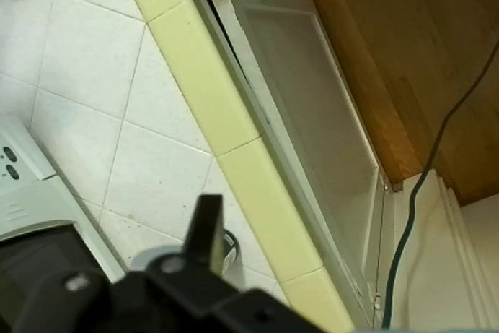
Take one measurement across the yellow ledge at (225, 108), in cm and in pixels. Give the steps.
Real size ≈ 5.5 cm
Endpoints: (198, 123), (243, 100)
Size in pixels = sqrt((243 - 198)^2 + (123 - 100)^2) = 51 px
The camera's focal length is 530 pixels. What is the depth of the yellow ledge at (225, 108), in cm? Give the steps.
Distance from the camera = focal length * real size / size in pixels = 530 * 5.5 / 51 = 57.2 cm
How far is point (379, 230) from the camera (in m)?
1.037
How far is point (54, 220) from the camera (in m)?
0.540
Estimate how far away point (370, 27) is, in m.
1.346
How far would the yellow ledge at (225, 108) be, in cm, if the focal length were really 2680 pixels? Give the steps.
Distance from the camera = focal length * real size / size in pixels = 2680 * 5.5 / 51 = 289.0 cm
